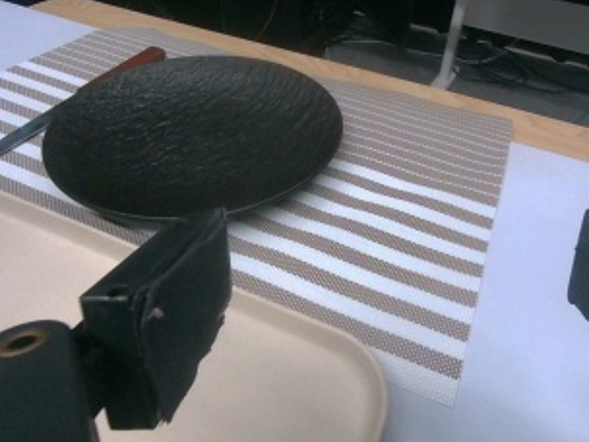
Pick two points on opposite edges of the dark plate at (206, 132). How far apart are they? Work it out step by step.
Real span ≈ 20.4 cm
Edges: (42, 150), (341, 123)
Span in pixels = √((341 - 42)² + (150 - 123)²) = 300 px
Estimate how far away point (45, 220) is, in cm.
25.1
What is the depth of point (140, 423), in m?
0.066
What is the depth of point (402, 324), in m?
0.231
